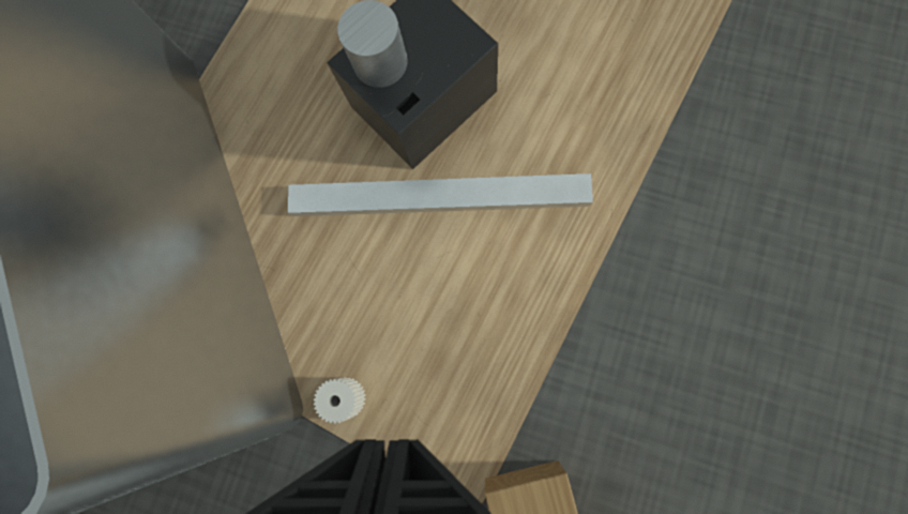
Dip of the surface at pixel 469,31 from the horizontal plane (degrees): 0
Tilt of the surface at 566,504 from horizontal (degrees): 0
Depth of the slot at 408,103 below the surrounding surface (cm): 0.7
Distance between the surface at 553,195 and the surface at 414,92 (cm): 9.5
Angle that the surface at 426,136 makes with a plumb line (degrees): 0
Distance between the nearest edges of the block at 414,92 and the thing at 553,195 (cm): 1.0
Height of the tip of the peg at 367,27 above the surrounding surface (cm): 3.1
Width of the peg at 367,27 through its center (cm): 2.8
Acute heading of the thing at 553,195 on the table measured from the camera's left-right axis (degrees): 1
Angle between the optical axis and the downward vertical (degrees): 11
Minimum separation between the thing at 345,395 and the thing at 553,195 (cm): 9.4
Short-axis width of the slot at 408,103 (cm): 0.6
